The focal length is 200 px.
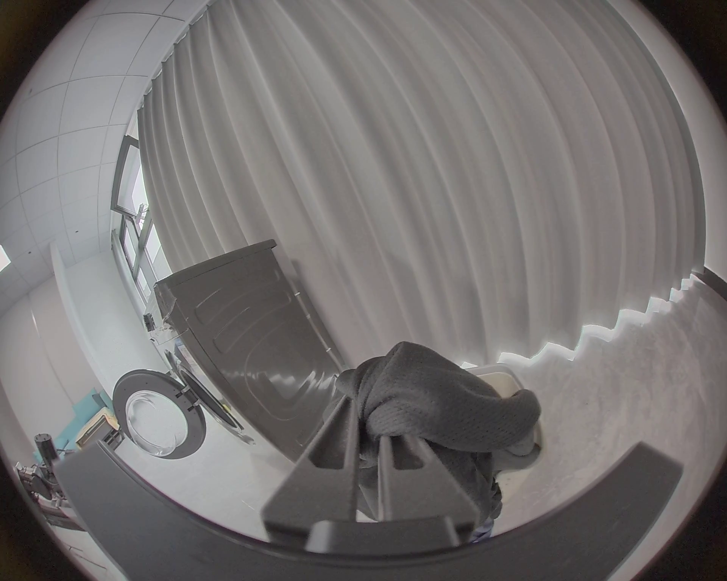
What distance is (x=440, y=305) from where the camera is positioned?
0.677 m

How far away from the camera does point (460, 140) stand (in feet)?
1.492

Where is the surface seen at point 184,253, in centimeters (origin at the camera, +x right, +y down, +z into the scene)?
(-117.9, -24.1, 99.6)

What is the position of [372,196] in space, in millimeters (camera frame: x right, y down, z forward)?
(27, -314, 625)

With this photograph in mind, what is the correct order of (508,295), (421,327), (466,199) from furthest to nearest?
(421,327) → (508,295) → (466,199)

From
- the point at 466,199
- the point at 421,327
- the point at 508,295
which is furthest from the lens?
the point at 421,327

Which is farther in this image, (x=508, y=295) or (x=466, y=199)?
(x=508, y=295)

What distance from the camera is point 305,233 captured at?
29.91 inches

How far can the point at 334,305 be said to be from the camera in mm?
846

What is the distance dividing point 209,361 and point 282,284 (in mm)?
326

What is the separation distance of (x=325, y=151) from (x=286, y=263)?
45.4 cm

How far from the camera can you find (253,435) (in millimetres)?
423

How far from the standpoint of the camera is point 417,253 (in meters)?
0.621

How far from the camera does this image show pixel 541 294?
0.538 meters

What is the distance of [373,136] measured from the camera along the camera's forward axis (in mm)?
505

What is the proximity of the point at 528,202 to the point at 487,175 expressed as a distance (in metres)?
0.150

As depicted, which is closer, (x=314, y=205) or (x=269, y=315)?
(x=269, y=315)

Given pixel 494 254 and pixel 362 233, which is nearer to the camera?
pixel 494 254

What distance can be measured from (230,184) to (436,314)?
1022 millimetres

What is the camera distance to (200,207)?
31.69 inches

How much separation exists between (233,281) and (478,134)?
0.799 metres

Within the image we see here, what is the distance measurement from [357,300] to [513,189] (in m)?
0.651

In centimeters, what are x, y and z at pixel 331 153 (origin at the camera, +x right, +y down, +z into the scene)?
(-11.5, -48.9, 61.1)
